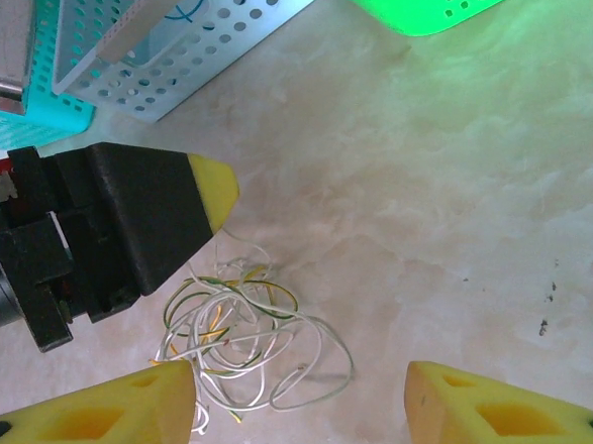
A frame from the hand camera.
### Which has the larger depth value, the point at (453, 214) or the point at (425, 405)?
The point at (453, 214) is more distant.

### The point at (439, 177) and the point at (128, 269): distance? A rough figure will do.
Estimated: 14 centimeters.

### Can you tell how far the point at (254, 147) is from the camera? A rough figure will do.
That's 27 centimeters.

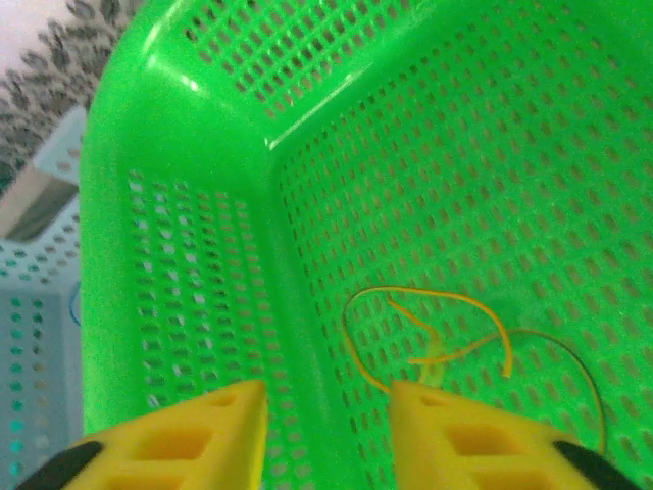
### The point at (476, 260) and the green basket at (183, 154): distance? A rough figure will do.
Estimated: 16 centimeters.

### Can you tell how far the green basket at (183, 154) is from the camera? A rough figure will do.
That's 22 centimeters.

